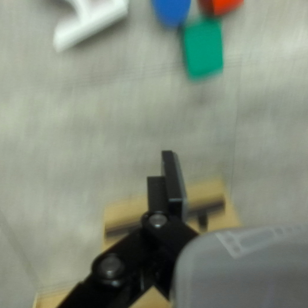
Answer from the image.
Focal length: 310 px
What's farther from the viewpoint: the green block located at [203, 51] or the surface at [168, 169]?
The green block located at [203, 51]
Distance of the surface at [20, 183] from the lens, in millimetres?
380 millimetres
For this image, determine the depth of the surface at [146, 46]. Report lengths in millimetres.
290 millimetres
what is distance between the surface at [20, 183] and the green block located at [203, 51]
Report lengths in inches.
10.6 inches
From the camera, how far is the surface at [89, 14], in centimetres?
23.4 centimetres
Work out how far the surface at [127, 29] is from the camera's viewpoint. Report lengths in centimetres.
27.9 centimetres
